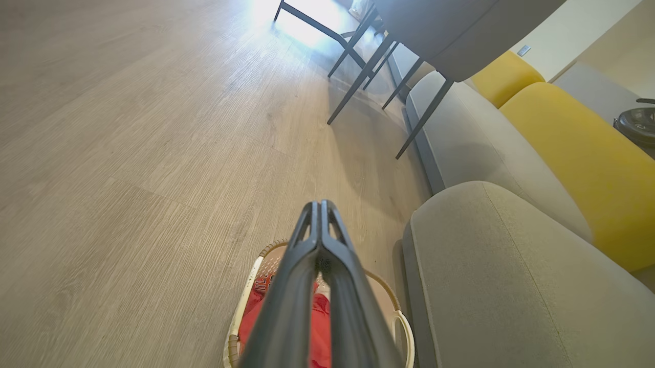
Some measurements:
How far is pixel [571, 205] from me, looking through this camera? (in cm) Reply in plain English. From the lens, pixel [571, 205] is about 90.8 centimeters away.
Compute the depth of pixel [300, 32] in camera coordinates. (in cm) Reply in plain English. Looking through the camera, pixel [300, 32] is about 165.7 centimeters away.
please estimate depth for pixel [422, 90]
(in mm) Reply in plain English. Pixel [422, 90] has a depth from the camera of 1579 millimeters.
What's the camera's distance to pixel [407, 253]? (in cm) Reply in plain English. From where the picture was taken, pixel [407, 253] is about 71.3 centimeters away.
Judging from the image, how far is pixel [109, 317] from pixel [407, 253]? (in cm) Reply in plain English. Pixel [109, 317] and pixel [407, 253] sit about 66.3 centimeters from each other.
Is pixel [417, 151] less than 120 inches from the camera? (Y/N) Y
